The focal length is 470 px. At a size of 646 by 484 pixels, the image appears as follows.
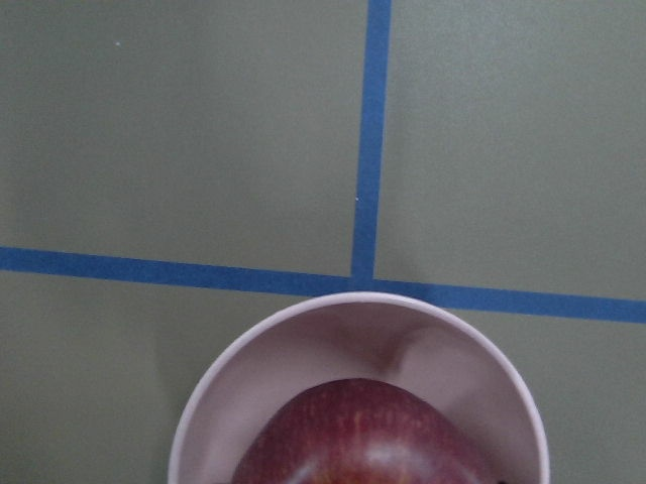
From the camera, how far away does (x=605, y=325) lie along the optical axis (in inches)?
8.16

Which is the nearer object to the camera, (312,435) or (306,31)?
(312,435)

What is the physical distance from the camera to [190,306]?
0.202m

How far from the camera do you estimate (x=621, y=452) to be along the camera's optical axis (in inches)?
8.21

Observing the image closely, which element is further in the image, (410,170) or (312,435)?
(410,170)

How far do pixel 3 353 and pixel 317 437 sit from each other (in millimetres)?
149

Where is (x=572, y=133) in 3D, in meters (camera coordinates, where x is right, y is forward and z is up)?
(0.109, 0.205, 0.048)

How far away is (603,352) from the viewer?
207 mm

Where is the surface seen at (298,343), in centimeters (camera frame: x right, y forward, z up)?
(-0.9, 17.9, -3.8)

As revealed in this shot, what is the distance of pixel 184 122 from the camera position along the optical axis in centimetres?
20.1

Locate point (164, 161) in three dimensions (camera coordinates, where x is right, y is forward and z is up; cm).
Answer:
(-6.8, 20.1, 3.5)

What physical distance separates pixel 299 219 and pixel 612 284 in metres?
0.141

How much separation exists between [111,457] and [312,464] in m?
0.114

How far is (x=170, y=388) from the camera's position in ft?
0.664

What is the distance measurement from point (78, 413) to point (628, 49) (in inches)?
11.33

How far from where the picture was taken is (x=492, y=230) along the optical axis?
8.07 inches

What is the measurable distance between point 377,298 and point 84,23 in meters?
0.170

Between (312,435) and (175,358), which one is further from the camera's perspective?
(175,358)

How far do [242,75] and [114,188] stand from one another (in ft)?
0.240

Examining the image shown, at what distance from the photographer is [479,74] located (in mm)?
203

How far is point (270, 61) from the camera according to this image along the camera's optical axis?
0.659ft
